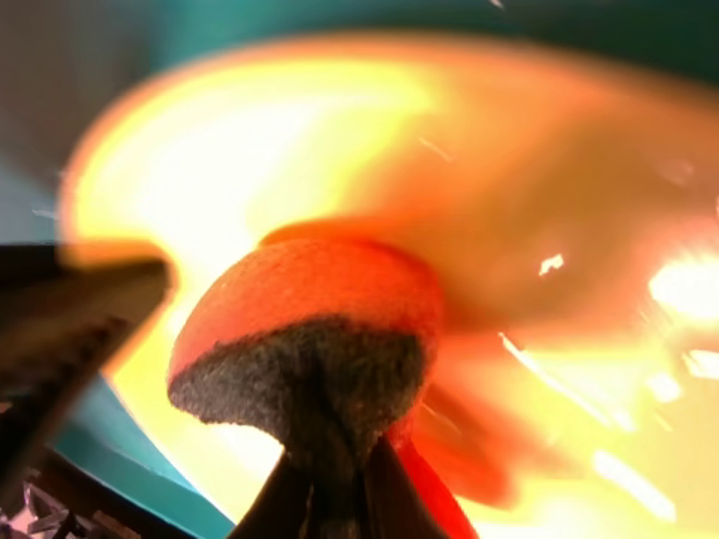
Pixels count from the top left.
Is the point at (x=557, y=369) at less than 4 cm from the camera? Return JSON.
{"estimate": false}

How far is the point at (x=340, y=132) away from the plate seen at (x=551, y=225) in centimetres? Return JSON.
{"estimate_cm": 3.7}

